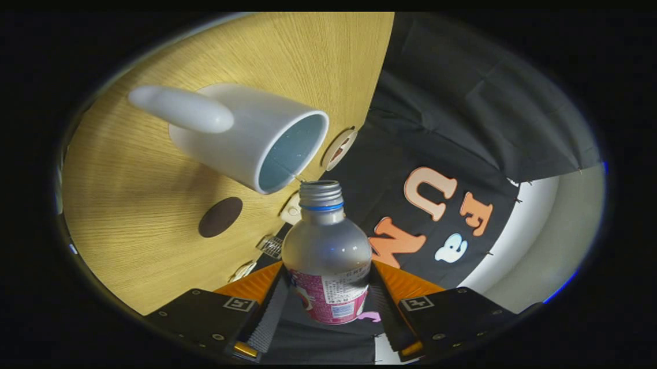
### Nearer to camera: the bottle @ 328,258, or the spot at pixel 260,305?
the spot at pixel 260,305

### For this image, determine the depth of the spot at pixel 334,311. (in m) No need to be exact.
0.12 m

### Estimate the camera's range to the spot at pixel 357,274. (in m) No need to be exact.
0.11 m

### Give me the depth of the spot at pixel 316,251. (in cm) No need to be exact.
11 cm

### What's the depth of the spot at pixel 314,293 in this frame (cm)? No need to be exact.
11 cm

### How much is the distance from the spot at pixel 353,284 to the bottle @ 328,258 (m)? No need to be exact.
0.03 m

